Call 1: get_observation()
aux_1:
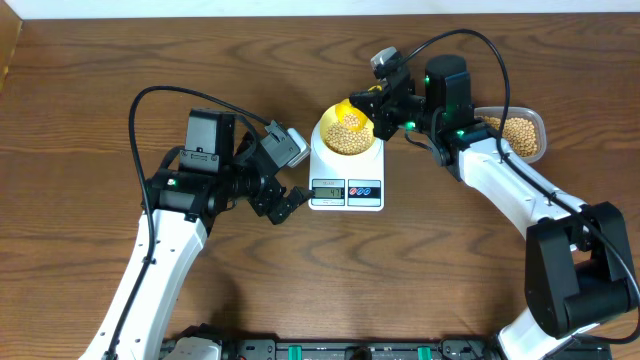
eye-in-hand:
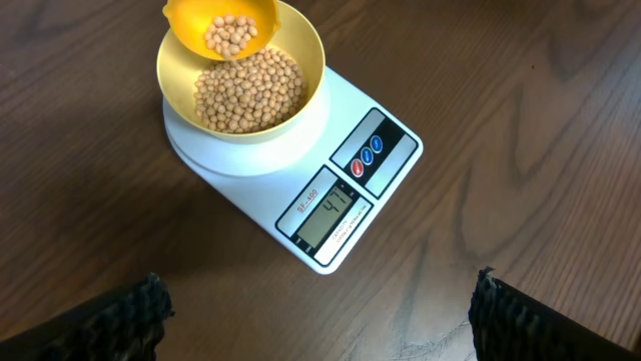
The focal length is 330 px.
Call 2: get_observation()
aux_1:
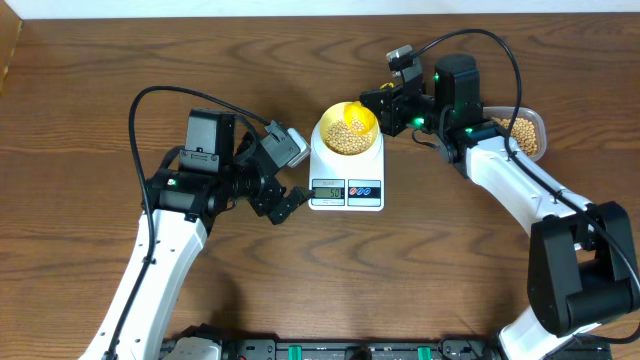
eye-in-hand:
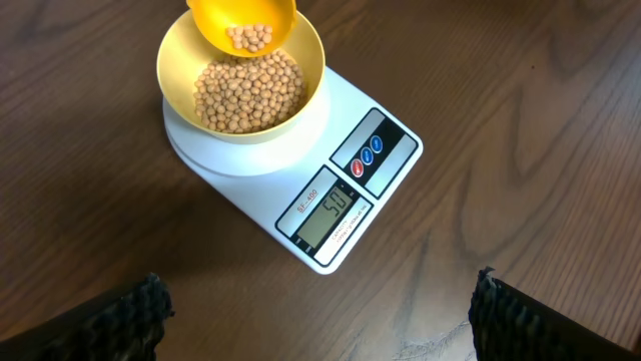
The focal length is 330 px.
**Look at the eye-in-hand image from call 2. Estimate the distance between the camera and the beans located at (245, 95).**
Maybe 258 mm.

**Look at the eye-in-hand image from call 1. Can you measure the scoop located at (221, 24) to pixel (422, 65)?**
About 204 mm, straight-line.

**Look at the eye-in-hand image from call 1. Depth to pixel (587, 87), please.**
Roughly 345 mm from the viewpoint.

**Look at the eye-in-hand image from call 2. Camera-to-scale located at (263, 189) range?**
The scale located at (263, 189) sits about 268 mm away.

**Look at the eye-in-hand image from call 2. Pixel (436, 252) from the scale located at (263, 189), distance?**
Roughly 161 mm.

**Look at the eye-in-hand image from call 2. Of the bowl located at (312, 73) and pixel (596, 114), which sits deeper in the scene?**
Pixel (596, 114).

